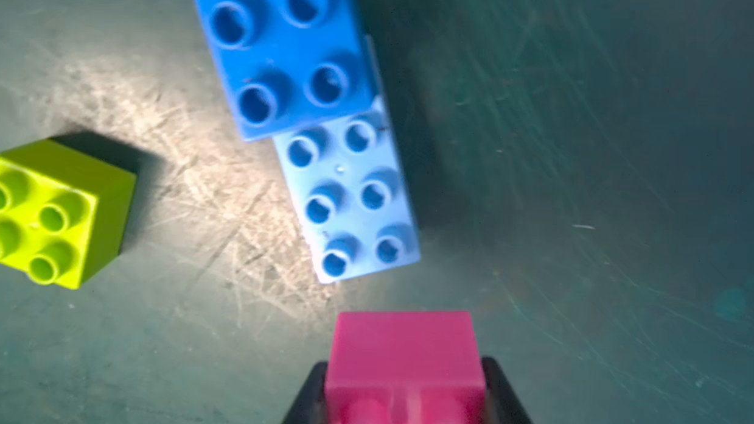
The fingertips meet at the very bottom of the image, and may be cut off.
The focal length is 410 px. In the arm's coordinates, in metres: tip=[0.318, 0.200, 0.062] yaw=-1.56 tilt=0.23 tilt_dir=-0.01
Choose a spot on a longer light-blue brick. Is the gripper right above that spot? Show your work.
Longer light-blue brick: at (355, 200)
Spot straight below the gripper: (414, 407)
Error right in the picture ≈ -0.017 m
Error up in the picture ≈ 0.036 m
Picture right, in the arm's axes = (cos(yaw), sin(yaw)) = (cos(-1.56), sin(-1.56)) = (0.011, -1.000)
Picture up, in the arm's axes = (-sin(yaw), cos(yaw)) = (1.000, 0.011)
Move = error right * picture right + error up * picture up = -0.017 * (0.011, -1.000) + 0.036 * (1.000, 0.011) = (0.036, 0.017) m
Target = tip + move = (0.318, 0.200) + (0.036, 0.017) = (0.354, 0.217) m
Distance to move = sqrt(0.036^2 + 0.017^2) = 0.040 m
Lined up (within 0.02 m)? 0.040 >= 0.02, so no
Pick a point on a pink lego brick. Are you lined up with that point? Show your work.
Pink lego brick: at (406, 403)
Spot straight below the gripper: (414, 407)
Error right in the picture ≈ -0.003 m
Error up in the picture ≈ 0.014 m
Picture right, in the arm's axes = (cos(yaw), sin(yaw)) = (cos(-1.56), sin(-1.56)) = (0.011, -1.000)
Picture up, in the arm's axes = (-sin(yaw), cos(yaw)) = (1.000, 0.011)
Move = error right * picture right + error up * picture up = -0.003 * (0.011, -1.000) + 0.014 * (1.000, 0.011) = (0.014, 0.003) m
Target = tip + move = (0.318, 0.200) + (0.014, 0.003) = (0.332, 0.203) m
Distance to move = sqrt(0.014^2 + 0.003^2) = 0.014 m
Lined up (within 0.02 m)? 0.014 < 0.02, so yes
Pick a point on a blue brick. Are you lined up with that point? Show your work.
Blue brick: at (282, 45)
Spot straight below the gripper: (414, 407)
Error right in the picture ≈ -0.030 m
Error up in the picture ≈ 0.075 m
Picture right, in the arm's axes = (cos(yaw), sin(yaw)) = (cos(-1.56), sin(-1.56)) = (0.011, -1.000)
Picture up, in the arm's axes = (-sin(yaw), cos(yaw)) = (1.000, 0.011)
Move = error right * picture right + error up * picture up = -0.030 * (0.011, -1.000) + 0.075 * (1.000, 0.011) = (0.075, 0.031) m
Target = tip + move = (0.318, 0.200) + (0.075, 0.031) = (0.393, 0.231) m
Distance to move = sqrt(0.075^2 + 0.031^2) = 0.081 m
Lined up (within 0.02 m)? 0.081 >= 0.02, so no
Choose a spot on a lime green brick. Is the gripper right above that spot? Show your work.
Lime green brick: at (53, 209)
Spot straight below the gripper: (414, 407)
Error right in the picture ≈ -0.106 m
Error up in the picture ≈ 0.032 m
Picture right, in the arm's axes = (cos(yaw), sin(yaw)) = (cos(-1.56), sin(-1.56)) = (0.011, -1.000)
Picture up, in the arm's axes = (-sin(yaw), cos(yaw)) = (1.000, 0.011)
Move = error right * picture right + error up * picture up = -0.106 * (0.011, -1.000) + 0.032 * (1.000, 0.011) = (0.031, 0.106) m
Target = tip + move = (0.318, 0.200) + (0.031, 0.106) = (0.349, 0.306) m
Distance to move = sqrt(0.031^2 + 0.106^2) = 0.110 m
Lined up (within 0.02 m)? 0.110 >= 0.02, so no
